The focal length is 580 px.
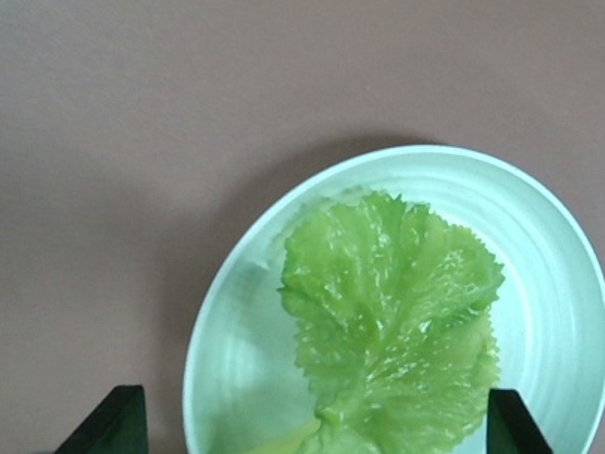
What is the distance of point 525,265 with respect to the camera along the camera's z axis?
27.4 centimetres

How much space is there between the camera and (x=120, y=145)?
239mm

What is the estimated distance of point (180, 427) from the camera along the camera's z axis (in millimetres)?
260

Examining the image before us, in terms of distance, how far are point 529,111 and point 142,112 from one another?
18.1 cm

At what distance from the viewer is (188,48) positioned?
240mm

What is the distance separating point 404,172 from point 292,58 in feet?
0.227

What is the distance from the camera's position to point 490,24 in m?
0.267

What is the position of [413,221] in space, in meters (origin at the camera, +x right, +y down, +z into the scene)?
(0.046, -0.002, 0.240)

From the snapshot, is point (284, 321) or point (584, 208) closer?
point (284, 321)

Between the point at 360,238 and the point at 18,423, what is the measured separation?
0.156 meters

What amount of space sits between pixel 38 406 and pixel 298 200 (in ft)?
0.440

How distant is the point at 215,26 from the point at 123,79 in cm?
4.4

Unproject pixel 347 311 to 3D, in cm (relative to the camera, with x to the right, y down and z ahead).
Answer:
(1.8, 3.3, 22.9)

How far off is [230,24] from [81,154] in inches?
3.17

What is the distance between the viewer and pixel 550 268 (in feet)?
0.891

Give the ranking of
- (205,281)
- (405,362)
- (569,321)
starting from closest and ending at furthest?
1. (405,362)
2. (205,281)
3. (569,321)

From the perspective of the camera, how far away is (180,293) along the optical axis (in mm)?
252

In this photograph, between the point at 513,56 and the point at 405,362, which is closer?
the point at 405,362

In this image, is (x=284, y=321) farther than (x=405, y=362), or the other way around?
(x=284, y=321)

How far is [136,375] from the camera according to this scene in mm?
253

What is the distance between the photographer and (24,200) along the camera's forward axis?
0.235 metres

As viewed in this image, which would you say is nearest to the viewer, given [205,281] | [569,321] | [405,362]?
[405,362]

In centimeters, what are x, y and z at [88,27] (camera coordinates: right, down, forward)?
(-8.4, -7.9, 23.1)
